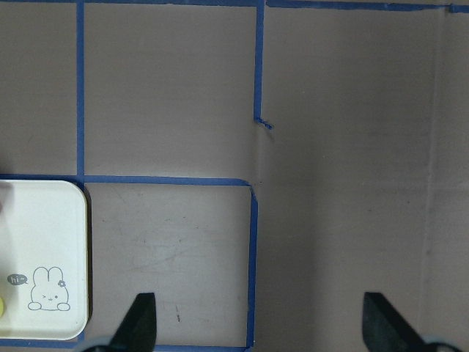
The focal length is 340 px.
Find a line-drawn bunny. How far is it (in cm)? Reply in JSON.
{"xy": [49, 288], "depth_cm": 47.7}
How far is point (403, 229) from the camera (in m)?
0.473
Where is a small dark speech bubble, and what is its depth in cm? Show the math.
Location: (17, 278)
Edges: (7, 279), (27, 279)
Apparent size = 27 - 7 = 20 px
Physical size ≈ 2.8 cm
Depth = focal length * physical size / apparent size = 340 * 2.8 / 20 = 47.6 cm
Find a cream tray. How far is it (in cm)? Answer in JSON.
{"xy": [52, 219], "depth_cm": 47.0}
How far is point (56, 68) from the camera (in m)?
0.459
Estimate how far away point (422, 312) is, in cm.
48.0
